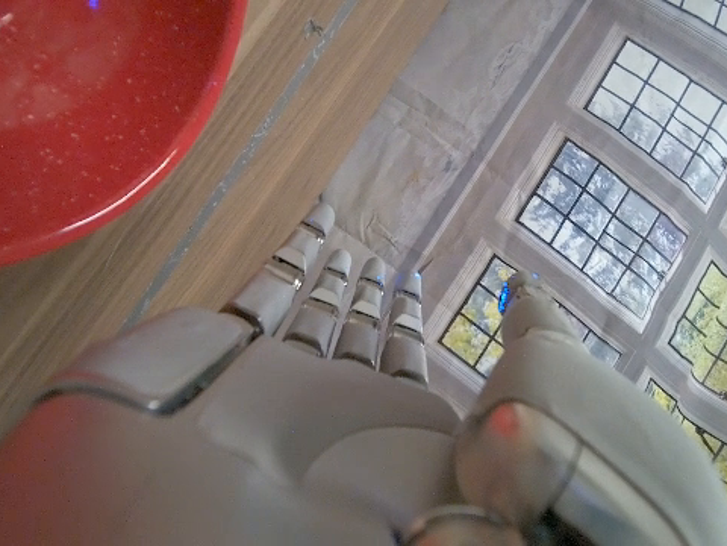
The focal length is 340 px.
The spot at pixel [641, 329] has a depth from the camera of 0.56 m.
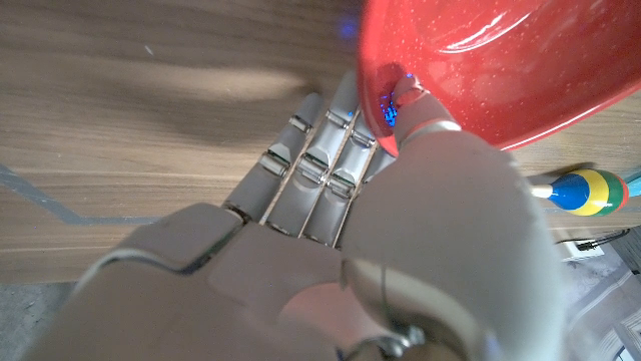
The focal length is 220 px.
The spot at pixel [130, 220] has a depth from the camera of 0.26 m.
